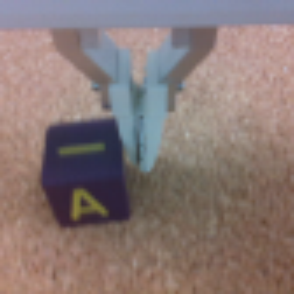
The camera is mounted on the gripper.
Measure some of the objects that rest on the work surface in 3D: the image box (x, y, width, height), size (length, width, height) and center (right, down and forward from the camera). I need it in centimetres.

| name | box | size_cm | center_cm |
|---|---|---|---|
| dark purple cube | [42, 119, 88, 109] | [3.5, 3.5, 3.6] | [-2.7, 1.4, 17.5] |

